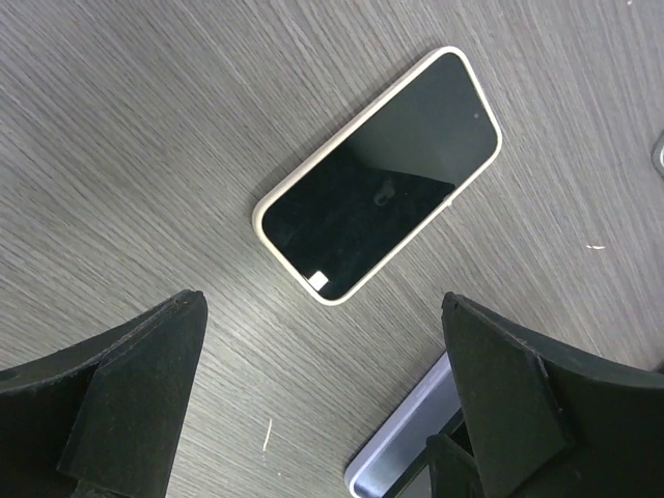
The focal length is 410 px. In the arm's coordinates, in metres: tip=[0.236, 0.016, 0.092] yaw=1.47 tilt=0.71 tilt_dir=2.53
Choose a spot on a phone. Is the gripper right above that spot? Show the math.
Phone: at (397, 165)
Going straight down, the gripper lands at: (272, 253)
Error right in the picture: about 0.072 m
Error up in the picture: about 0.043 m
Picture right, in the arm's axes = (cos(yaw), sin(yaw)) = (cos(1.47), sin(1.47)) = (0.101, 0.995)
Picture up, in the arm's axes = (-sin(yaw), cos(yaw)) = (-0.995, 0.101)
Move = error right * picture right + error up * picture up = 0.072 * (0.101, 0.995) + 0.043 * (-0.995, 0.101) = (-0.036, 0.076) m
Goal = tip + move = (0.236, 0.016) + (-0.036, 0.076) = (0.200, 0.092) m
Length of the move = sqrt((-0.036)^2 + 0.076^2) = 0.084 m
Lined up (within 0.02 m)? 0.084 >= 0.02, so no
